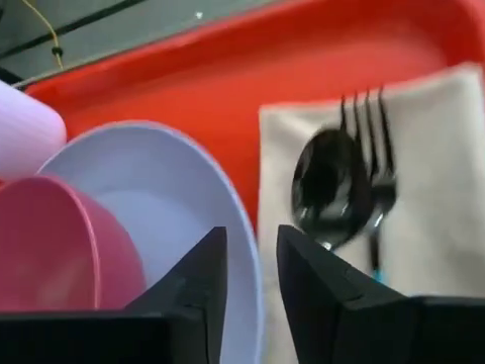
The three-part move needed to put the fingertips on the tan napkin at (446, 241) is 9.5 centimetres right, 2.3 centimetres down and 3.7 centimetres forward.
